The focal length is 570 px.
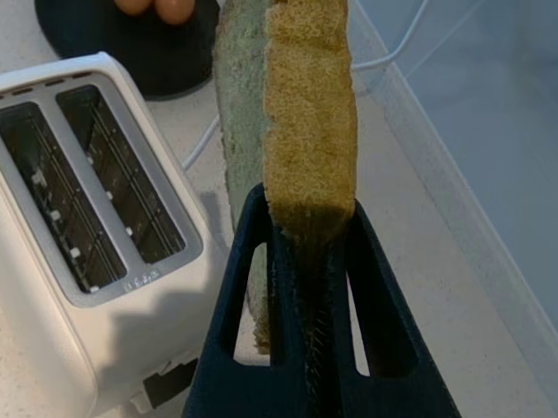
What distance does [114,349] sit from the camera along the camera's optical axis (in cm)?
31.3

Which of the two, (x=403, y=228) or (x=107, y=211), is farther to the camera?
(x=403, y=228)

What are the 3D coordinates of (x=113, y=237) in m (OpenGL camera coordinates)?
(-0.102, -0.018, -0.342)

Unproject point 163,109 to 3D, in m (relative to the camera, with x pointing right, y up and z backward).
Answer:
(-0.120, 0.103, -0.589)

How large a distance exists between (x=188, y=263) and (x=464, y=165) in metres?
0.412

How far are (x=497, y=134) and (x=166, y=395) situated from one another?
45.2cm

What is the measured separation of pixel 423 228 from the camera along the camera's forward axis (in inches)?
26.26

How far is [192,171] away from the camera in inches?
22.56

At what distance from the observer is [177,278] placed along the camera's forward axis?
13.57 inches

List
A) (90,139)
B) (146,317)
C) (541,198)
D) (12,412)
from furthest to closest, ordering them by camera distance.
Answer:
(541,198)
(12,412)
(90,139)
(146,317)

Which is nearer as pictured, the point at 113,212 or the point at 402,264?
the point at 113,212

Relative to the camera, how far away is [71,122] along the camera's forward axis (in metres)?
0.368

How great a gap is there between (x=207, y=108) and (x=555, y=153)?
356mm

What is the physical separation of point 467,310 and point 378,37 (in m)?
0.342

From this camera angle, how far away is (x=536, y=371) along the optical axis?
649 mm

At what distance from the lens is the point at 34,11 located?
56.7 cm

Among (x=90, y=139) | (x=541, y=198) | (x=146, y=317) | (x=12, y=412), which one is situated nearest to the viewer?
(x=146, y=317)

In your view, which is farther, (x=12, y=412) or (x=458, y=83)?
(x=458, y=83)

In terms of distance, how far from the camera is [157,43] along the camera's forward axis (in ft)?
1.988

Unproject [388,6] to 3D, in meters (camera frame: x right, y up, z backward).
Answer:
(0.128, 0.240, -0.690)

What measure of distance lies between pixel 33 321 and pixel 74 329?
36 mm

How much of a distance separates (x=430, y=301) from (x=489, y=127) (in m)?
0.197

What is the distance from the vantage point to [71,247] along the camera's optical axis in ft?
1.087
